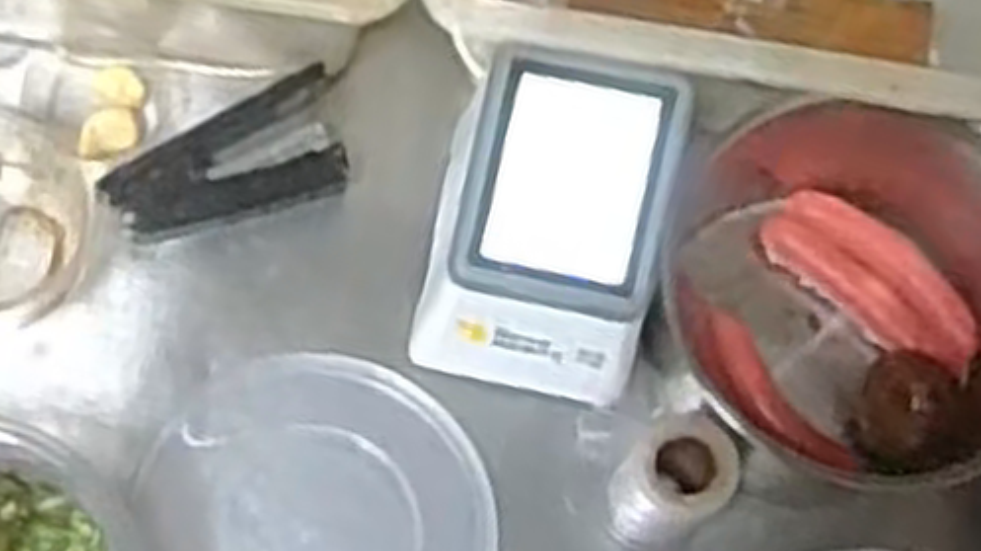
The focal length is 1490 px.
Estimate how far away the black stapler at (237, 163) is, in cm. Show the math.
Edges: (100, 195), (338, 77)
Real size ≈ 12.5 cm
Apparent size = √((338 - 100)² + (195 - 77)²) = 266 px
Distance = focal length · real size / apparent size = 1490 · 12.5 / 266 = 70.0 cm
